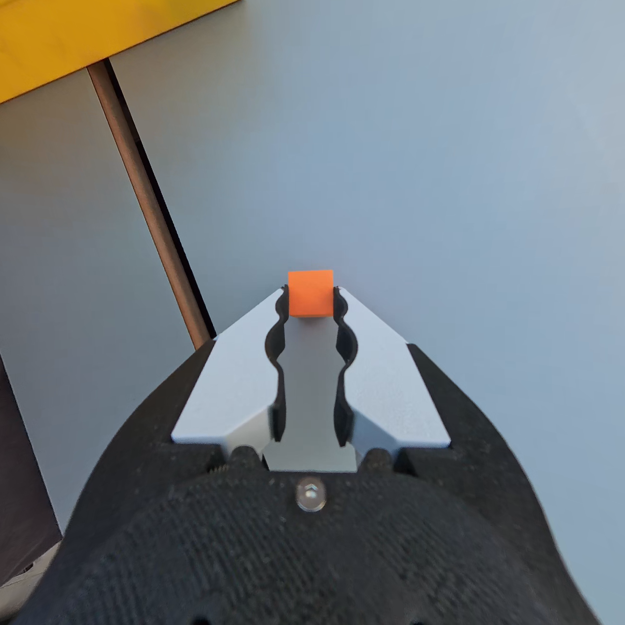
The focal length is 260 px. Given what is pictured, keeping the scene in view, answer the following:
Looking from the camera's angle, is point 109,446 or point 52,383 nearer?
point 109,446

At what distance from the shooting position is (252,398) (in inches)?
2.86

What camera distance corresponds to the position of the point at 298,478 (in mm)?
52

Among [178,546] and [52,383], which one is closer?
[178,546]

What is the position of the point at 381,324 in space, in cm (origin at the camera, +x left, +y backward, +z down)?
(-2.7, -10.3, 0.5)

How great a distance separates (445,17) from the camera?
196 millimetres

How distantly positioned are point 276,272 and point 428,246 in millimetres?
115

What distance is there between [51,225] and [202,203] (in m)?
0.131

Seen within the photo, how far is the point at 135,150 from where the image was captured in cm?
22.6

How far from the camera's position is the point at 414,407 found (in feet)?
0.233

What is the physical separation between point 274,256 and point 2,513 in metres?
0.295

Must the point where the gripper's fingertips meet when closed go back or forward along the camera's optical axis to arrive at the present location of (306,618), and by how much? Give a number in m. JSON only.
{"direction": "back", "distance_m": 0.116}

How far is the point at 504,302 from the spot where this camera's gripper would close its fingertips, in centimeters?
14.2

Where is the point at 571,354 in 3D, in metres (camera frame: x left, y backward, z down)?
(-0.181, -0.183, 0.029)

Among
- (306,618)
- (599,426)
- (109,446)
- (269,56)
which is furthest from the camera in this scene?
(269,56)

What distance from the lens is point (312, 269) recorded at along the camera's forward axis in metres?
0.200

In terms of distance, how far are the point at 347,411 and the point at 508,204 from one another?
206mm

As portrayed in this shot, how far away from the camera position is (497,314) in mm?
188

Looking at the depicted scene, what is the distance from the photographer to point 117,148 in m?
0.215

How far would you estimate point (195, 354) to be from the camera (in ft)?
0.289

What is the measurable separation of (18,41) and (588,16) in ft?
1.334

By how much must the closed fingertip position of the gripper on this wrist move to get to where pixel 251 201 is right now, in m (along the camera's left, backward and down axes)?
(0.048, -0.053, -0.073)

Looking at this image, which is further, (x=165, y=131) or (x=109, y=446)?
(x=165, y=131)

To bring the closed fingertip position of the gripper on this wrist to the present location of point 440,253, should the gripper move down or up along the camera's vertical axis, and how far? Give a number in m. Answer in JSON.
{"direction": "up", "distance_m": 0.029}

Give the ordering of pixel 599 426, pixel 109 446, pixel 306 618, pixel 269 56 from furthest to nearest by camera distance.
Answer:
pixel 269 56
pixel 599 426
pixel 109 446
pixel 306 618

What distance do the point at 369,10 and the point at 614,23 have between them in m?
0.174

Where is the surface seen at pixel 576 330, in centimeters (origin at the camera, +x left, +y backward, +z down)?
(-18.5, -18.3, 1.2)
